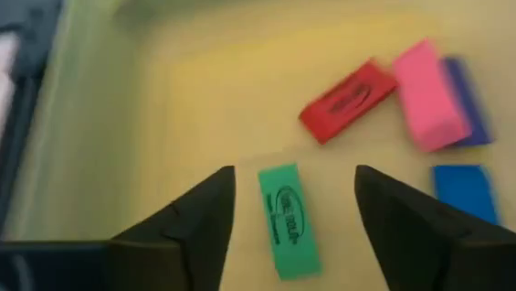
- Suppose you tipped the photo onto its side so its top edge faced right. Which of the blue eraser at pixel column 465, row 193 or the pink eraser at pixel column 425, row 96 would sit nearer the right edge?
- The pink eraser
- If the pink eraser at pixel column 425, row 96 is the target, is a rightward correction in the camera view the wrong move?
- No
- If the pink eraser at pixel column 425, row 96 rolls and bumps the green eraser at pixel column 289, row 220, does the green eraser at pixel column 289, row 220 get pushed right or left as the camera sees it?
- Left
- Moving the center of a region of interest from the blue eraser at pixel column 465, row 193 over to the red eraser at pixel column 349, row 102, is the horizontal move to the left or right?
- Left
